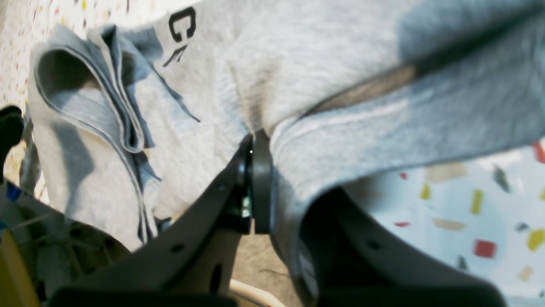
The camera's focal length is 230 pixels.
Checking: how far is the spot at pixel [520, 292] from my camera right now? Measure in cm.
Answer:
About 12 centimeters from the camera.
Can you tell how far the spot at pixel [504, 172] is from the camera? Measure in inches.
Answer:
Somewhere near 5 inches.
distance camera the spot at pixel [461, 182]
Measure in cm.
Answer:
Depth: 13 centimeters.
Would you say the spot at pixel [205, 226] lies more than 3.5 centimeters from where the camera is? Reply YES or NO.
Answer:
YES
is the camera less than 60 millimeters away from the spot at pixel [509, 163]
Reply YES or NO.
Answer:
NO
